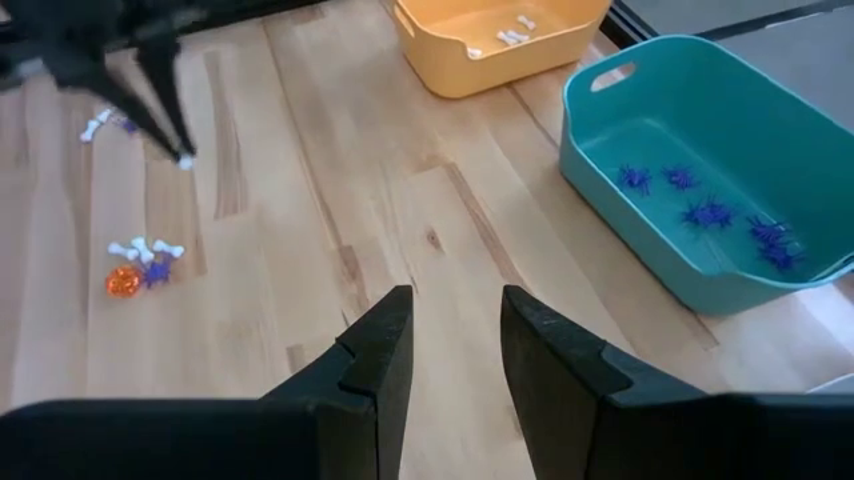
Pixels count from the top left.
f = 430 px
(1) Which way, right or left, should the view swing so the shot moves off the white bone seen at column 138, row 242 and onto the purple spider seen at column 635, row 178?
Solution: right
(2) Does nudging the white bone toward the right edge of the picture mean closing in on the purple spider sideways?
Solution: yes
